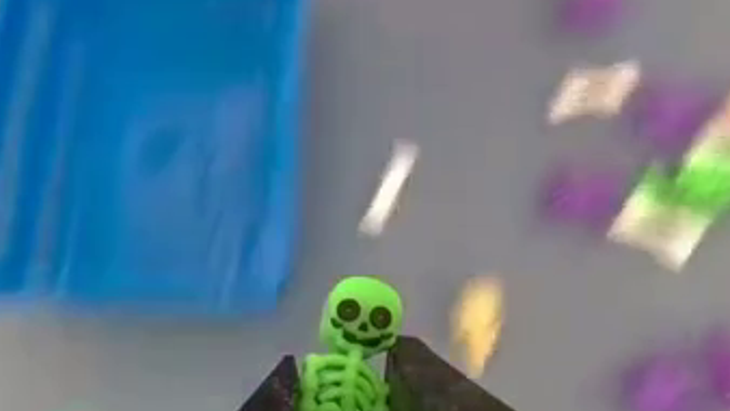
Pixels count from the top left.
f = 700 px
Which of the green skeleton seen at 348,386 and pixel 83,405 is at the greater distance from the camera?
Pixel 83,405.
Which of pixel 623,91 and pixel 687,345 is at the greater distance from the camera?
Pixel 623,91.
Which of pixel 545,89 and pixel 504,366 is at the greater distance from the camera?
Pixel 545,89.
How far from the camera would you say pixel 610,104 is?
~0.265 m.
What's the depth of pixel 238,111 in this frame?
~0.276 m.
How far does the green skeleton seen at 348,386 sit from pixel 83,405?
~0.174 m.
